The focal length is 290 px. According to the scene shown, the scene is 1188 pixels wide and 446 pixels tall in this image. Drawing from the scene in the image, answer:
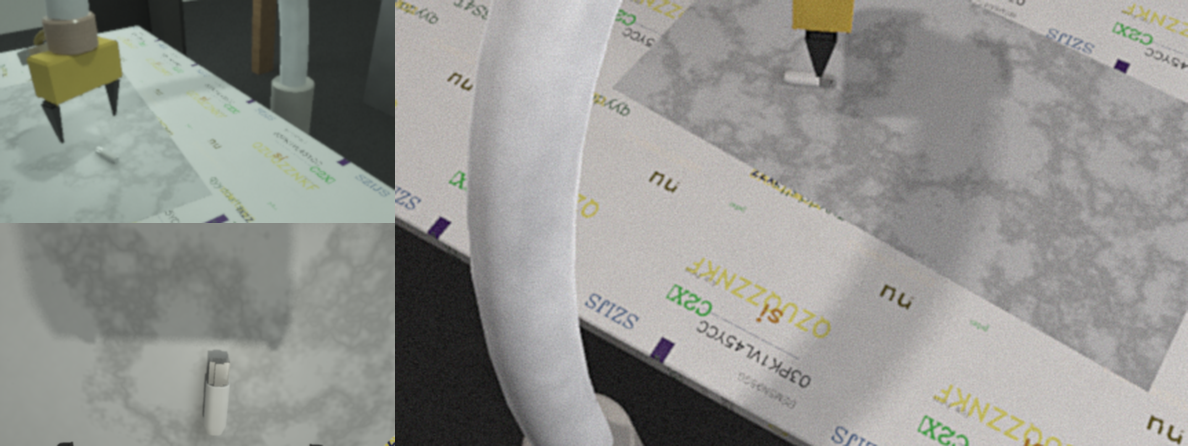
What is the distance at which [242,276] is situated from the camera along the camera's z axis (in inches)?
6.23

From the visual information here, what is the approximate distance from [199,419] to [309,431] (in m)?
0.074

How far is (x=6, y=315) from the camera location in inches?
6.67

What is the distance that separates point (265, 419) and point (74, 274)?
14.6 cm

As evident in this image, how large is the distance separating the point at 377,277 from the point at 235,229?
0.266ft

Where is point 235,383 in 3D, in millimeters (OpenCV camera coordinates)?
(24, 31, 181)

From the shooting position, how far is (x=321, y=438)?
0.194 m

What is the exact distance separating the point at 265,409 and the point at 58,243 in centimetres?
15.6

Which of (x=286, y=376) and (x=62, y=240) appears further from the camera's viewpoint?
(x=286, y=376)

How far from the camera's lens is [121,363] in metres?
0.178

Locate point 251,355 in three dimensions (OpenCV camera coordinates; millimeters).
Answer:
(33, 13, 175)

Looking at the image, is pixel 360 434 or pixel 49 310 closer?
pixel 49 310

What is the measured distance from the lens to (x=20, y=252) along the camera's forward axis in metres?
0.157

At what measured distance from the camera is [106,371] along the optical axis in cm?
18.1

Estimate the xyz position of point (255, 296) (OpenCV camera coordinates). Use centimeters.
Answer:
(3.2, -2.1, 16.2)

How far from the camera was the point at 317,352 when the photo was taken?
173 mm

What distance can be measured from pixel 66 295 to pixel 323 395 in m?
0.167

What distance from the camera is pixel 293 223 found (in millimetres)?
148

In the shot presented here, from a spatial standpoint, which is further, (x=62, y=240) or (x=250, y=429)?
(x=250, y=429)

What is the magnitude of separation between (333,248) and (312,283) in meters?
0.020

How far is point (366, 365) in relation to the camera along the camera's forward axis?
17.5cm
